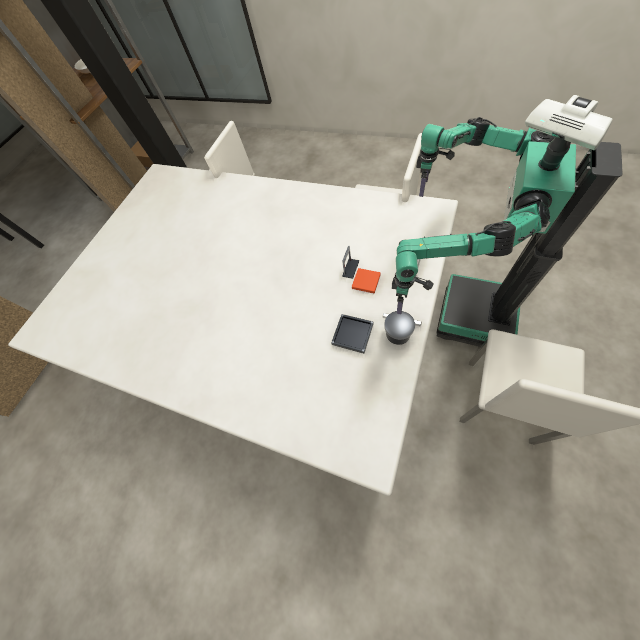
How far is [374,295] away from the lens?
1.566 m

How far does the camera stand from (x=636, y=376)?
1897mm

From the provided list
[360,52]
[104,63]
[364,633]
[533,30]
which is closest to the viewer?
[364,633]

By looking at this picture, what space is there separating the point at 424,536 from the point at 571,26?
3.407m

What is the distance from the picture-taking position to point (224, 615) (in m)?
1.679

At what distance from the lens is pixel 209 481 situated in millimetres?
1997

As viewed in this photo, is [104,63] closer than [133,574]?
No

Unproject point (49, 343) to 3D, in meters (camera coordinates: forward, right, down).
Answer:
(1.744, -1.498, 0.130)

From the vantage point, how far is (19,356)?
2.388 metres

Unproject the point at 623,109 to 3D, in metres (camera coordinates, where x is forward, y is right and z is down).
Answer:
(2.439, 2.350, -1.630)

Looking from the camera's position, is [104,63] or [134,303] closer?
[134,303]

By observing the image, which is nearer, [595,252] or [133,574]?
[133,574]

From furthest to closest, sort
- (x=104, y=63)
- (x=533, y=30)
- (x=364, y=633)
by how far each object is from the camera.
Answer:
(x=533, y=30) → (x=104, y=63) → (x=364, y=633)

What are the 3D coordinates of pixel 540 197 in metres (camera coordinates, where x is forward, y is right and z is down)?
(1.094, 0.766, -0.426)

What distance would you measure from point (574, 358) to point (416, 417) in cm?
88.5

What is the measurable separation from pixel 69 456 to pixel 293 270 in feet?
6.867

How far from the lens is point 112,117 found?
3432 mm

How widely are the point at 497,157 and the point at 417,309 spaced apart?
232.1 centimetres

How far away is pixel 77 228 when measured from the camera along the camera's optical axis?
335.8cm

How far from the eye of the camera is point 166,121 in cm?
407.6

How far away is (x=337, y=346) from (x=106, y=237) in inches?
68.56

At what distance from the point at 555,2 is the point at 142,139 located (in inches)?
121.76

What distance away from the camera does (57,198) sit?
144.33 inches
